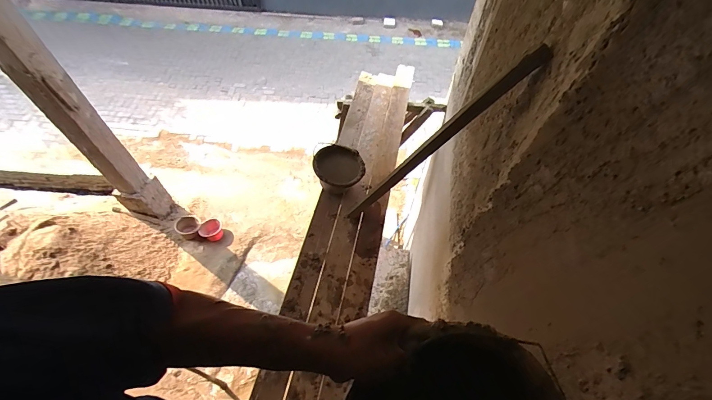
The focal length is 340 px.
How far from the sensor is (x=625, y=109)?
51.2 centimetres

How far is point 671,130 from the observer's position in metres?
0.42

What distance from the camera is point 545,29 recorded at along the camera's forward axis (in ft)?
2.96

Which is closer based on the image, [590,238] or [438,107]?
[590,238]

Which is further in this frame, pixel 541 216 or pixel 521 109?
pixel 521 109

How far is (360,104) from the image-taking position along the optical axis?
215.5 centimetres

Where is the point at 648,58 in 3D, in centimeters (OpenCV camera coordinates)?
(41.3, -19.9, 47.9)

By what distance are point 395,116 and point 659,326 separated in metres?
1.87

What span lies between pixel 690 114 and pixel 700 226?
13.6 centimetres

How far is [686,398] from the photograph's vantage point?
0.35 m

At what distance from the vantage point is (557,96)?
0.76 m

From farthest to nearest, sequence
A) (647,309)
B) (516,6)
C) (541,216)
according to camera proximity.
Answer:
(516,6) > (541,216) > (647,309)

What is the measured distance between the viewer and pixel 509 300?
2.748 feet

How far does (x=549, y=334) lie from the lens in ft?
2.09

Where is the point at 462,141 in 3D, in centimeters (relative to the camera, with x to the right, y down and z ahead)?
(53.8, -29.5, 171.5)

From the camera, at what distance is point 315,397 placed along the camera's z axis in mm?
1224

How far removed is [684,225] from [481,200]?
0.88 meters

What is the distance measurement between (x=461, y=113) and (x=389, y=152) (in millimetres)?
840

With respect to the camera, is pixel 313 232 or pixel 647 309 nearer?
pixel 647 309

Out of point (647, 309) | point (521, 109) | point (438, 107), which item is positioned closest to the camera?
point (647, 309)

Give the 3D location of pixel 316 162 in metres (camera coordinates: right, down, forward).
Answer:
(-0.194, -0.183, 1.668)

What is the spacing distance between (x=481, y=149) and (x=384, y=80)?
1.29 meters

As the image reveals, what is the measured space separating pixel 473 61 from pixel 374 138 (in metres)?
0.67
